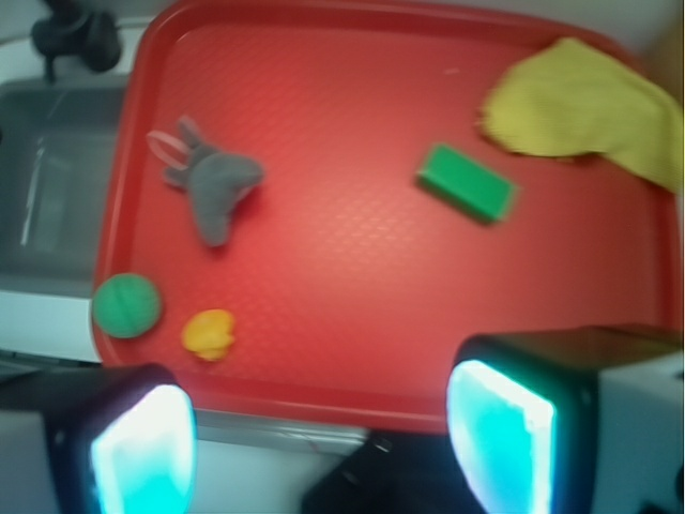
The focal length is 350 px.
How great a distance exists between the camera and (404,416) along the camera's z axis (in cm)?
21.4

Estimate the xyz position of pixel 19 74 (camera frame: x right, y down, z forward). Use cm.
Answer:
(-26.7, -16.4, 27.4)

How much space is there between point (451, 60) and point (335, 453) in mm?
296

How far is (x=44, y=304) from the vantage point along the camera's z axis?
0.806ft

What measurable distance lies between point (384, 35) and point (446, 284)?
0.650 ft

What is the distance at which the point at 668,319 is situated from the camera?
229mm

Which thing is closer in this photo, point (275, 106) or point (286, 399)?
point (286, 399)

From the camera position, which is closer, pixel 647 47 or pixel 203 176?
pixel 203 176

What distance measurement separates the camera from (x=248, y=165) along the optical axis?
19.8cm

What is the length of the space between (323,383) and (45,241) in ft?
0.764

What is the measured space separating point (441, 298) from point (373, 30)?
0.698 feet

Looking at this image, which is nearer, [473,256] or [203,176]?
[203,176]

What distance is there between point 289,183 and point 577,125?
216mm

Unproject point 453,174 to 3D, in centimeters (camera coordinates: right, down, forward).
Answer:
(8.7, -6.0, 23.7)

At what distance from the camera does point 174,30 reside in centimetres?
26.9

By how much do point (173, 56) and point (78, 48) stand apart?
0.228 ft

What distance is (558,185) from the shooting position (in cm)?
24.9

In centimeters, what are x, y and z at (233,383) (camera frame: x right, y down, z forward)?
(-5.9, 7.9, 22.7)

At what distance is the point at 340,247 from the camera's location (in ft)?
0.800

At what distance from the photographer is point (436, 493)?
0.649ft

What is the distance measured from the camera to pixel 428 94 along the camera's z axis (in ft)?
0.857
